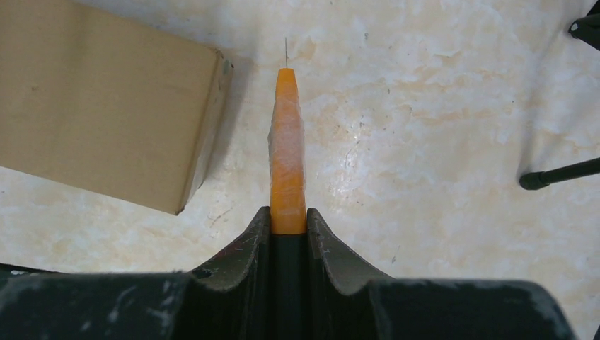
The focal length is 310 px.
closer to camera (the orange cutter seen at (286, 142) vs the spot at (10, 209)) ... orange cutter seen at (286, 142)
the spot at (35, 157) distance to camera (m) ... 0.20
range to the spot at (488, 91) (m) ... 0.31
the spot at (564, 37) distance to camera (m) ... 0.30
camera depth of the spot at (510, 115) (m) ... 0.32
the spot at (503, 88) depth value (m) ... 0.31
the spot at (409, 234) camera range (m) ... 0.34
